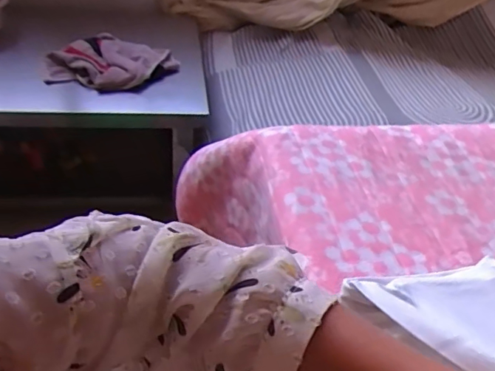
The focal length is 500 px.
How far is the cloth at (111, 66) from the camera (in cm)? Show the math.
Edge pixels: (51, 51), (176, 71)
Physical size ≈ 31.1 cm
Size in pixels = √((176 - 51)² + (71 - 51)²) = 127 px
Depth = focal length · physical size / size in pixels = 500 · 31.1 / 127 = 122.4 cm
